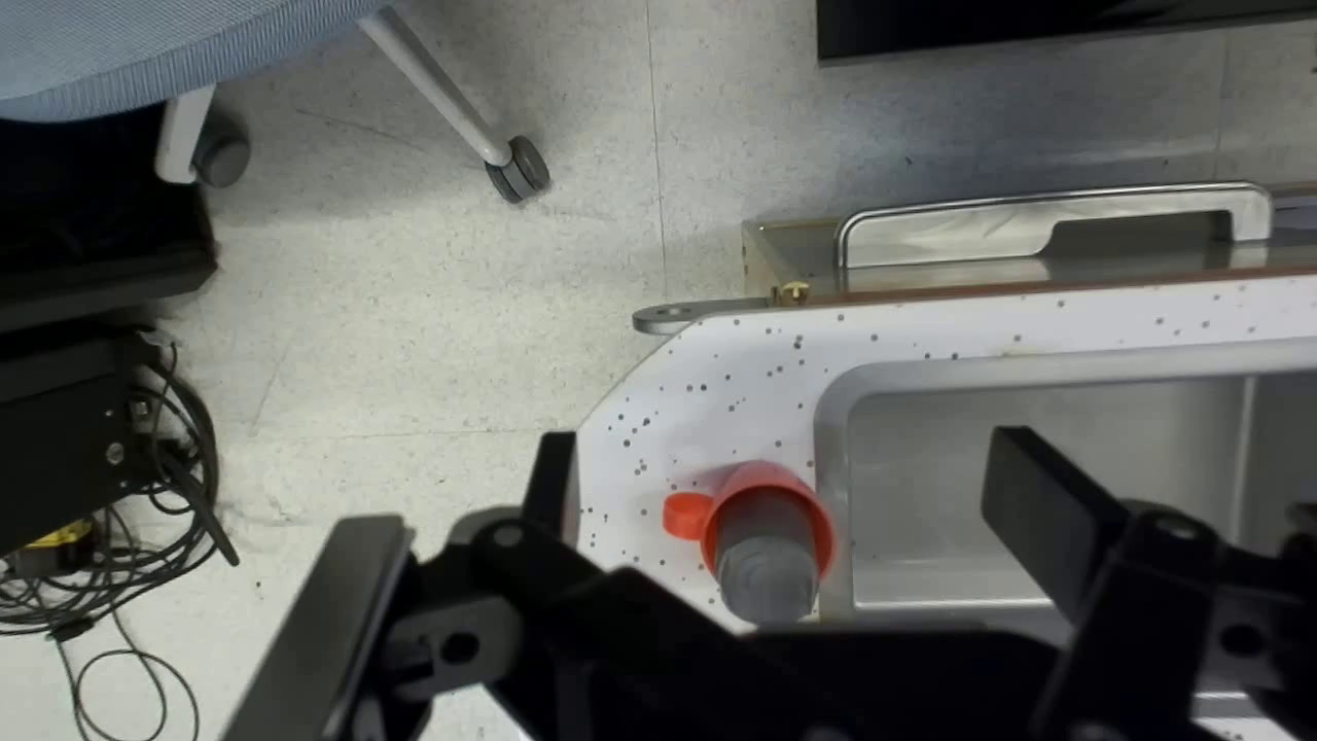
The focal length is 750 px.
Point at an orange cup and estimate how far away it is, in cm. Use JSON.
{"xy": [692, 507], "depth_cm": 33.8}
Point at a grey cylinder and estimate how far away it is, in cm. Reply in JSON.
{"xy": [766, 562], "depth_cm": 29.0}
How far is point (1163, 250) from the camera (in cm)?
40.5
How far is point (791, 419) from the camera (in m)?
0.352
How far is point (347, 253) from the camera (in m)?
0.936
